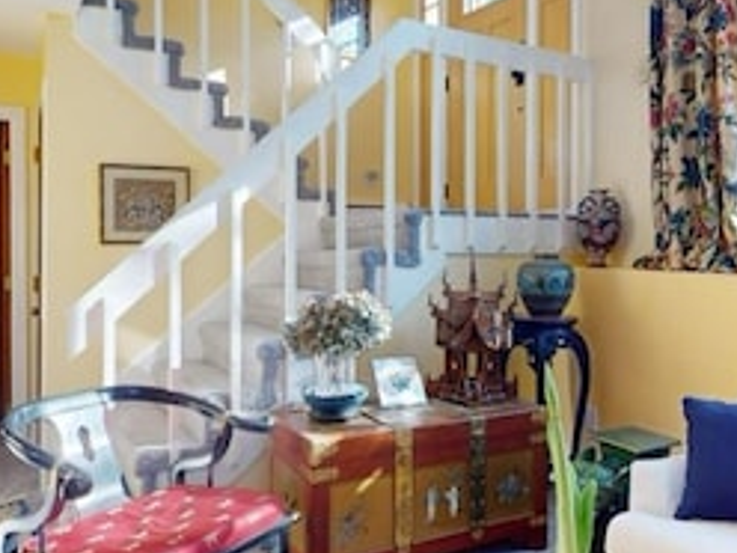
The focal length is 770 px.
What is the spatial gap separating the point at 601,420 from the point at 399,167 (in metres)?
2.51

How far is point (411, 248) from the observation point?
3516mm

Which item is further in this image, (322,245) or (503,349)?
(322,245)

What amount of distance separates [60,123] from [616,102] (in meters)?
2.76

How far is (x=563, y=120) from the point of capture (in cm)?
391

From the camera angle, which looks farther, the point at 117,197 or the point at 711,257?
the point at 117,197

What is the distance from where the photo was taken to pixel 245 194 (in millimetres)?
3074

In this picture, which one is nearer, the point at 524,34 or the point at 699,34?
the point at 699,34

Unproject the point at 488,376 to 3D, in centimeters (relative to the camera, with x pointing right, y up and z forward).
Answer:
(50, -40, 314)

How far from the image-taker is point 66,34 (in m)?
3.92

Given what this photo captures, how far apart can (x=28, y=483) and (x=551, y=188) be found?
3.10m

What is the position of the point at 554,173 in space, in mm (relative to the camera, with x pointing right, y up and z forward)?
(1041, 576, 4155)

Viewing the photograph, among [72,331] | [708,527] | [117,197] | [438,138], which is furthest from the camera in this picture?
[117,197]

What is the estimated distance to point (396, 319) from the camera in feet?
11.3

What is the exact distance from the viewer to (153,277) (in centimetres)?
295

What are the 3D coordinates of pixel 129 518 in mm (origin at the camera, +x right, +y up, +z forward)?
(-692, -706, 2419)

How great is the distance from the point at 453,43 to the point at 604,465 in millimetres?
1950

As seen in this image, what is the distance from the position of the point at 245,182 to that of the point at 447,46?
1146 mm

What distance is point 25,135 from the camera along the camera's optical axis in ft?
15.6

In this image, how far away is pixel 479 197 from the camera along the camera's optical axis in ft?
16.2

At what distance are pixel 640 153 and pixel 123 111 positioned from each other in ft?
8.59

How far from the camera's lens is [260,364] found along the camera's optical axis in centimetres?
321

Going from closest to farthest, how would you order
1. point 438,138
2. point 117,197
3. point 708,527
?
point 708,527 < point 438,138 < point 117,197
